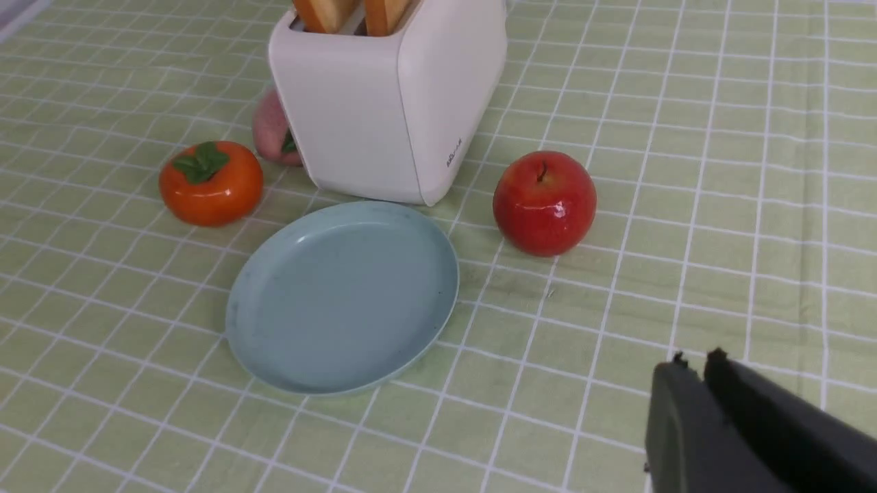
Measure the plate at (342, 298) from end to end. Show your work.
True size ≈ 18.9 cm
Edge pixels: (229, 341), (456, 257)
Apparent size = √((456 − 229)² + (341 − 257)²) = 242 px
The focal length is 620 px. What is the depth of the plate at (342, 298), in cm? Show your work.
Distance = focal length × true size / apparent size = 620 × 18.9 / 242 = 48.4 cm
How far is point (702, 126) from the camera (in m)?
0.558
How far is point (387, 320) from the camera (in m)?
0.484
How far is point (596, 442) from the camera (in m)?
0.401
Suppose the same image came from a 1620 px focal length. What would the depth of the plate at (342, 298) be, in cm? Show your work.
Distance = focal length × true size / apparent size = 1620 × 18.9 / 242 = 126.5 cm
